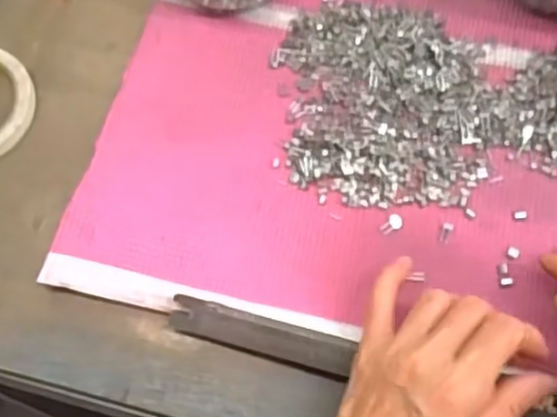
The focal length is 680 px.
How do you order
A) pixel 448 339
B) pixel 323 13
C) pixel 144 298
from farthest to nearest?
pixel 323 13, pixel 144 298, pixel 448 339

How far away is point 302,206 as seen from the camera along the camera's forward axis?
1.429ft

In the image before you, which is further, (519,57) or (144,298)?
(519,57)

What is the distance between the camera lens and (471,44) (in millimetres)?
481

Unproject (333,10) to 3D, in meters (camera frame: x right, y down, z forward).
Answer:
(0.039, -0.137, 0.493)

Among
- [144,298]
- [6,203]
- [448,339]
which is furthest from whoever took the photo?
[6,203]

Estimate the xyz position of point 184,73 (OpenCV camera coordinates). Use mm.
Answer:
(-64, -91, 478)

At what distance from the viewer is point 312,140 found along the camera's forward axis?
0.449m

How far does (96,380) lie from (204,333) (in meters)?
0.071

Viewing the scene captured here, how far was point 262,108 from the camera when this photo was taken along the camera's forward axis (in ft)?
1.535

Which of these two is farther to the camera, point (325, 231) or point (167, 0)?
point (167, 0)

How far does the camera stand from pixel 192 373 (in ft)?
1.321

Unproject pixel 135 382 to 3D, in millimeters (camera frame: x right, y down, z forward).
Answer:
(-85, 105, 399)

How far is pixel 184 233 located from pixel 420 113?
6.87 inches

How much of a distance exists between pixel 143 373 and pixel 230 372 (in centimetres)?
5.2

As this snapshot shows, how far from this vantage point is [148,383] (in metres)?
0.398

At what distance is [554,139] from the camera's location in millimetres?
444

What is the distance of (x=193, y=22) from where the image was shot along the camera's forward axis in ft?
1.628

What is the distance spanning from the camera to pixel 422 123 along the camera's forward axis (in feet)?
1.491

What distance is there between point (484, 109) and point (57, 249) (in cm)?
28.8

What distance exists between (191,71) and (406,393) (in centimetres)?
26.9

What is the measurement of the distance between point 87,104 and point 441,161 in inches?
9.67
